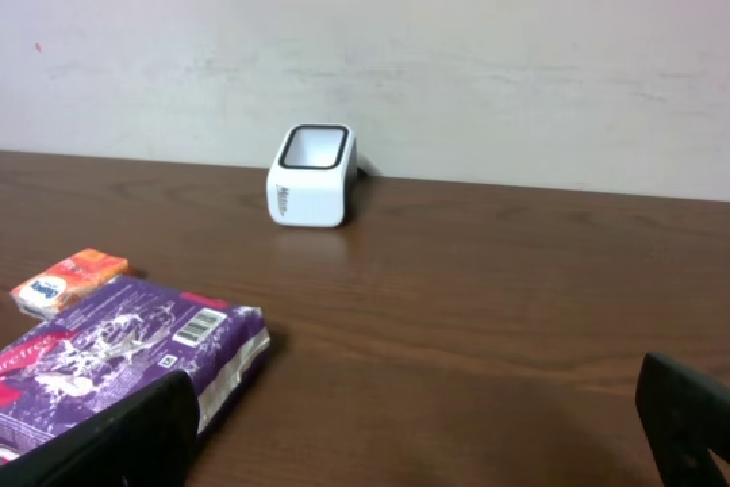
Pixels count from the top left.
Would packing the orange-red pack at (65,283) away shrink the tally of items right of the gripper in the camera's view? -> no
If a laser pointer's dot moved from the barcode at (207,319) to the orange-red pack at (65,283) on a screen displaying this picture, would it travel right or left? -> left
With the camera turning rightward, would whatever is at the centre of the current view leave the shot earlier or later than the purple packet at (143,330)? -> later
